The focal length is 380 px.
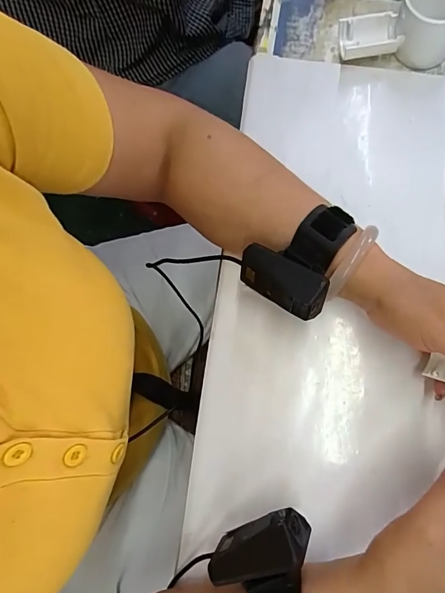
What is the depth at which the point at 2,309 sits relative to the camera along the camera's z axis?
0.22m

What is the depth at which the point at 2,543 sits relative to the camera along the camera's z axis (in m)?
0.21

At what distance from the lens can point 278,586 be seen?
225 millimetres

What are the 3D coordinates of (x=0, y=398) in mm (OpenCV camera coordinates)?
(-104, 54, 217)

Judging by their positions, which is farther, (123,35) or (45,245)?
(123,35)

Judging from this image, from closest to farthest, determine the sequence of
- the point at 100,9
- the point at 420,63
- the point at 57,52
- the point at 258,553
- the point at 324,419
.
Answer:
the point at 258,553
the point at 57,52
the point at 324,419
the point at 420,63
the point at 100,9

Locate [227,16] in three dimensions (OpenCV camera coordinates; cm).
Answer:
(2.8, -43.1, 63.3)

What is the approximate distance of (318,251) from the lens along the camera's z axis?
280 millimetres

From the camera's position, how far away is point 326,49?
0.39m

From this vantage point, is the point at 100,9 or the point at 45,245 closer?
the point at 45,245

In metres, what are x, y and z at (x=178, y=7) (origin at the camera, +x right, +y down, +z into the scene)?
(-0.037, -0.368, 0.539)

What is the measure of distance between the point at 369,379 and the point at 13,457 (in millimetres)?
250

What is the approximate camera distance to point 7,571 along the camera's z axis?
213mm

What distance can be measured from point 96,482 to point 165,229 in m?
0.40

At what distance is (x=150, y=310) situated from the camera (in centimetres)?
54.5

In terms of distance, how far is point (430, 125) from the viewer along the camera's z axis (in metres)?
0.35

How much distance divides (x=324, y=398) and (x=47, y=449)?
0.20 metres

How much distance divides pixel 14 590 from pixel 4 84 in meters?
0.26

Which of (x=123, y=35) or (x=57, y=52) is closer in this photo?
(x=57, y=52)

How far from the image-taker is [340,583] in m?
0.21

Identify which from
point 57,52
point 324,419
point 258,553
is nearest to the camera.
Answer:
point 258,553

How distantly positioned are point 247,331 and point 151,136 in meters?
0.17

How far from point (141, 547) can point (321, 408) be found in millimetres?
268
